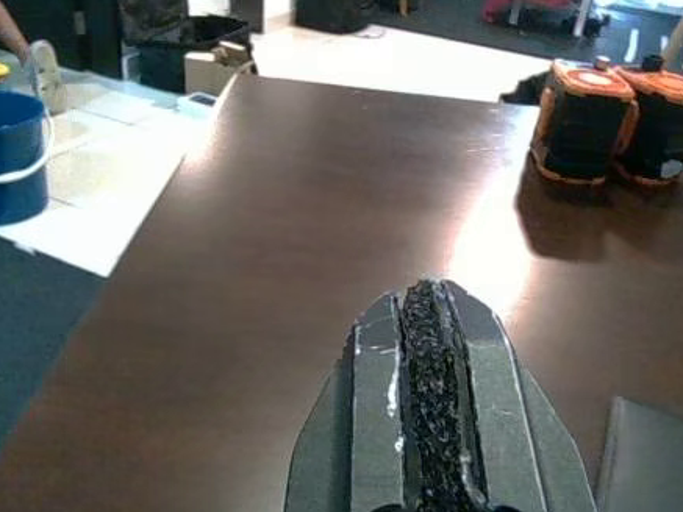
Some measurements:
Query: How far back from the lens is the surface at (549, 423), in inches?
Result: 3.0
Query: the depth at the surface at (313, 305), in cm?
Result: 37.3
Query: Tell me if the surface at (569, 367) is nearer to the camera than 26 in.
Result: Yes
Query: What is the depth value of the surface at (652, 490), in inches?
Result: 10.8
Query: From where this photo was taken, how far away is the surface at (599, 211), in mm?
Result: 497
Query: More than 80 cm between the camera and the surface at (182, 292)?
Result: No
